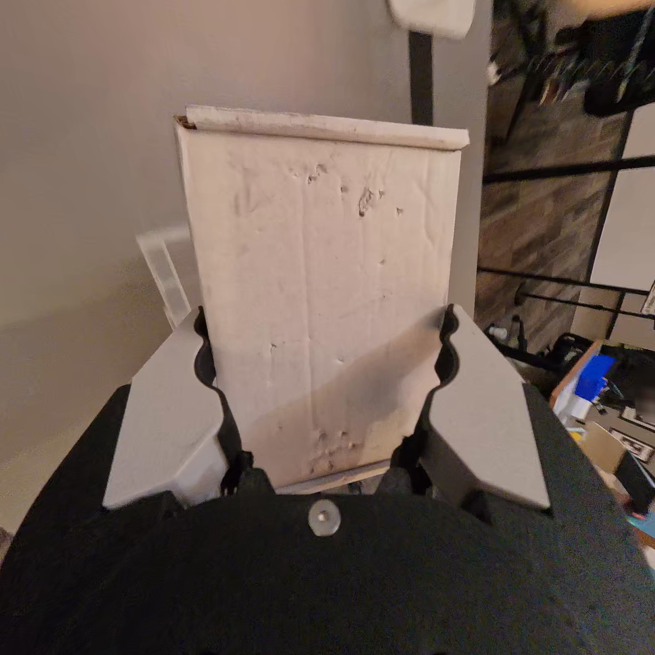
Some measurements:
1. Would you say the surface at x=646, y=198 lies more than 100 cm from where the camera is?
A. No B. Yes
B
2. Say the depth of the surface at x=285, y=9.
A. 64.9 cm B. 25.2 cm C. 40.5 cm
B
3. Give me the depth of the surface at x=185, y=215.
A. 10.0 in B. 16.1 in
A
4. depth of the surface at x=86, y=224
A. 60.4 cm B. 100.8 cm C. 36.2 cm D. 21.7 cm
D
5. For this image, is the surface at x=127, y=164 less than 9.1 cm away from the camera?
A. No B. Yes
A
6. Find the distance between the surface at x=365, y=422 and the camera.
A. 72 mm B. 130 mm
B
